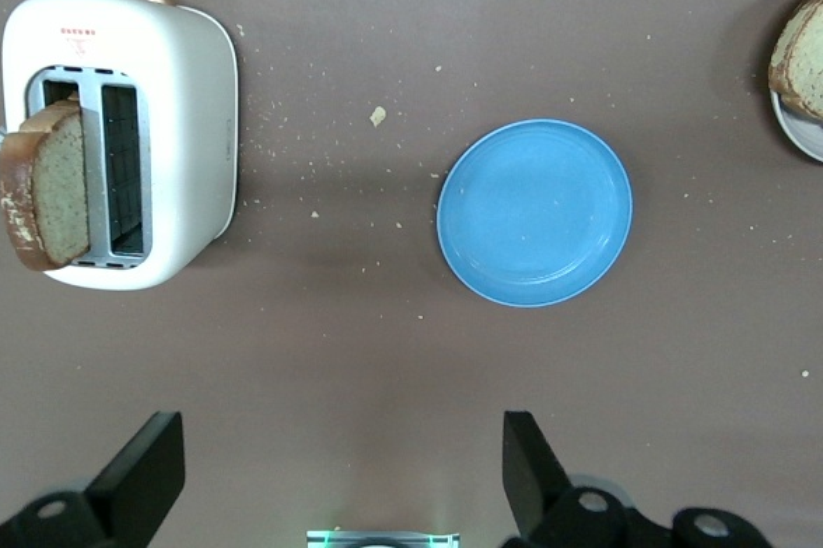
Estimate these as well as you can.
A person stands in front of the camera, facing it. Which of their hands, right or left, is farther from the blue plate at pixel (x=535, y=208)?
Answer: right
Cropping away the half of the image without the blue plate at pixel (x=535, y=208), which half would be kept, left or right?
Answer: right
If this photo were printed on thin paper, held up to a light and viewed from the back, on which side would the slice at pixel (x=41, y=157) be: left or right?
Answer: right
